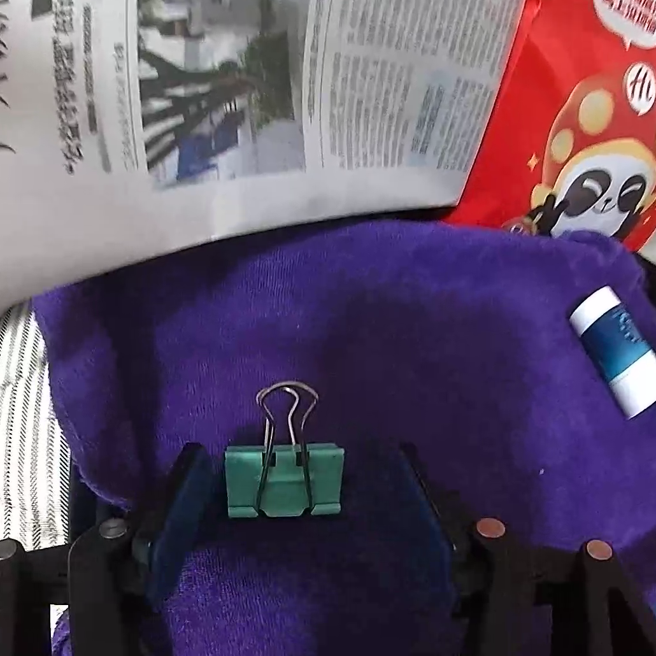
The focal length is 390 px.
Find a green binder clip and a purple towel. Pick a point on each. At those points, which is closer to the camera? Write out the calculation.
Green binder clip: pixel (270, 480), depth ≈ 12.8 cm
Purple towel: pixel (433, 336), depth ≈ 18.6 cm
Compare the depths: 12.8 < 18.6
Closer to the camera: green binder clip
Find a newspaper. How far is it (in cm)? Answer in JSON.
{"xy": [65, 95], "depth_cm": 8.5}
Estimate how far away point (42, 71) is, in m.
0.076
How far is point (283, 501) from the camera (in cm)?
13.0
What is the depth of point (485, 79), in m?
0.129
